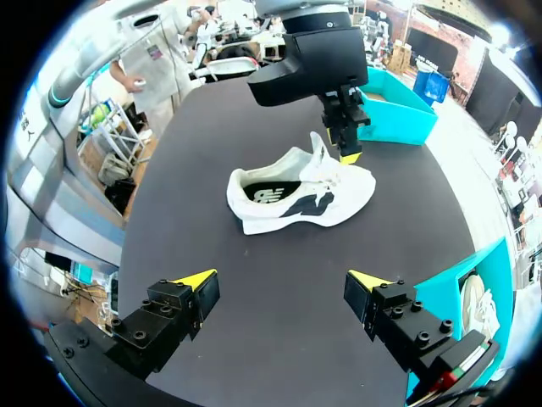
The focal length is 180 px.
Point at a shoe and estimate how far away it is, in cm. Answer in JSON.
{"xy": [301, 195], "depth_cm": 26.9}
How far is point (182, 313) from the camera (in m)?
0.060
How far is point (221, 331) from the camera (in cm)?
24.6
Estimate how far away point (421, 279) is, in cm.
27.2
